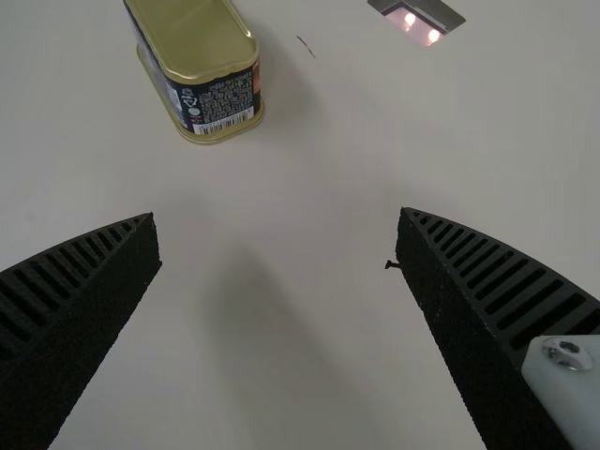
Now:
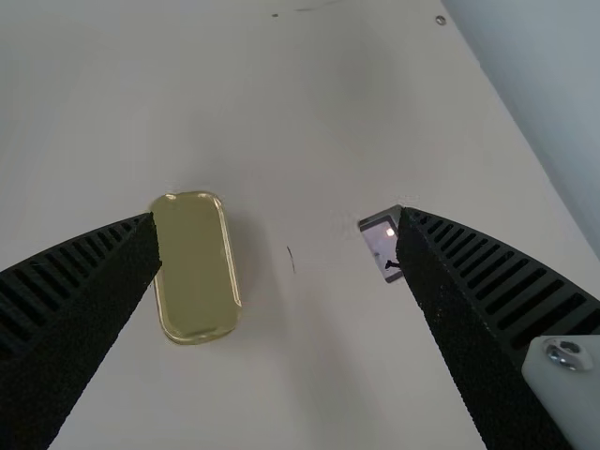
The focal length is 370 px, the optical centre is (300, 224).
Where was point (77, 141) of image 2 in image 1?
out of view
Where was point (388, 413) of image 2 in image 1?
[479, 167]
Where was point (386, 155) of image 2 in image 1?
out of view
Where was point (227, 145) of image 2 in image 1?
out of view
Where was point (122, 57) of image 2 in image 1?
out of view
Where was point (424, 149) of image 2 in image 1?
out of view
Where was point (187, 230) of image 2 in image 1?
out of view
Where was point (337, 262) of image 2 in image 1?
[359, 38]
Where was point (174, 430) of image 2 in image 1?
[226, 228]
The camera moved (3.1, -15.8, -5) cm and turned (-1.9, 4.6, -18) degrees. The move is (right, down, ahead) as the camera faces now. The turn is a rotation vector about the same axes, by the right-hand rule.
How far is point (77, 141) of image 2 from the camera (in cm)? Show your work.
In image 1: out of view, so can't triangulate
Depth by eye: about 28.6 cm
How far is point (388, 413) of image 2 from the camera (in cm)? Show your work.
In image 1: (479, 167)
Lens distortion: small
With the camera's turn undone = (479, 167) rotated by (1.9, -4.6, 18) degrees = (455, 209)
Shift in y = 209 - 413 = -204 px
Pixels from centre = 209 - 224 = -15 px
Depth = (focal length * move down - pixels from centre * move ahead) / shift = (370 * (-15.8) - (-15) * (-5)) / (-204) = (-5846 - 75) / (-204) = -5921 / (-204) = 29.0 cm
